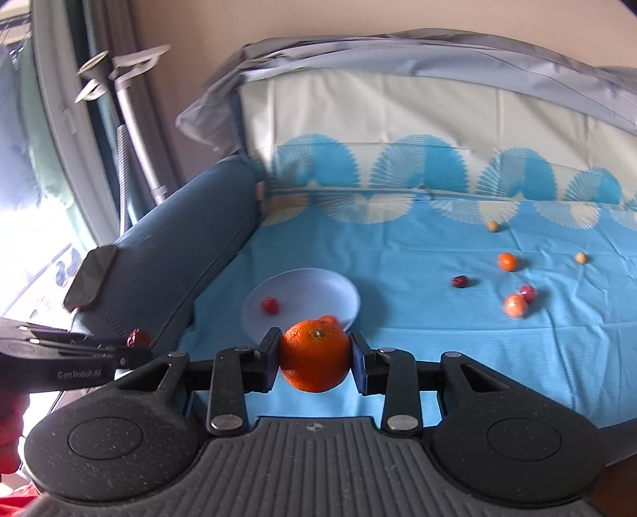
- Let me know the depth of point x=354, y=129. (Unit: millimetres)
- approx. 728 millimetres
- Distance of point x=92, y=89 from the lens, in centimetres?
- approx. 63.2 centimetres
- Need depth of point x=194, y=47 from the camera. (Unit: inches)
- approx. 31.7 inches
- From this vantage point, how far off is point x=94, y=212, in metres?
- approx. 0.999 metres
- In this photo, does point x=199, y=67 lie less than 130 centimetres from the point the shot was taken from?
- yes
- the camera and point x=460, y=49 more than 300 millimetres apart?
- yes
